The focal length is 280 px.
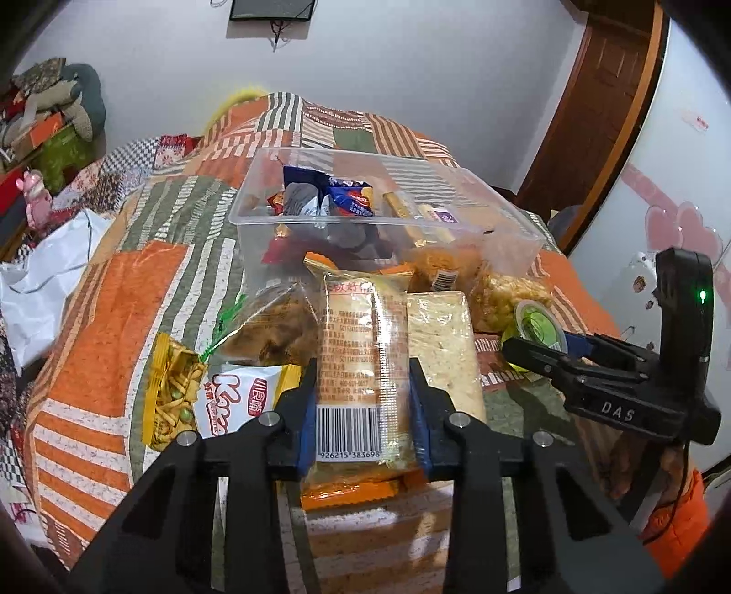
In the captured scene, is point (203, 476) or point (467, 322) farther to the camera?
point (467, 322)

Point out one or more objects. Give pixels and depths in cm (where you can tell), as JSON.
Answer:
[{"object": "clear plastic bin", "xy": [503, 238]}, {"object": "long cracker pack", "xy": [357, 366], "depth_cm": 9.9}]

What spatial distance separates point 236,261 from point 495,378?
0.758 feet

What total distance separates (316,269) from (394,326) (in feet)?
0.137

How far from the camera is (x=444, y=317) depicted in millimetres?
137

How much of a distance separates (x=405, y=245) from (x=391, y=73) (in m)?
1.578

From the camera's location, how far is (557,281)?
310 millimetres

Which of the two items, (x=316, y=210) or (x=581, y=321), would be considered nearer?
(x=316, y=210)

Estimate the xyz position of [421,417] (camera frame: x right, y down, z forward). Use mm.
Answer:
(17, 39, 82)

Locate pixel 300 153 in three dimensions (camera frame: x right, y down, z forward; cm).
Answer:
(-7.0, -15.0, 26.6)

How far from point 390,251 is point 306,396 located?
0.419 feet

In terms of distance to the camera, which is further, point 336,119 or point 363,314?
point 336,119

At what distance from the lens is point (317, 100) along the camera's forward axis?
123.9 cm

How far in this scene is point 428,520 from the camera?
0.344 feet

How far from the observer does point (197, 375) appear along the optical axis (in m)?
0.115

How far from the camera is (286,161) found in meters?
0.270

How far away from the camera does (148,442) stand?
0.098 m

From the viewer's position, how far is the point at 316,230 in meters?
0.168
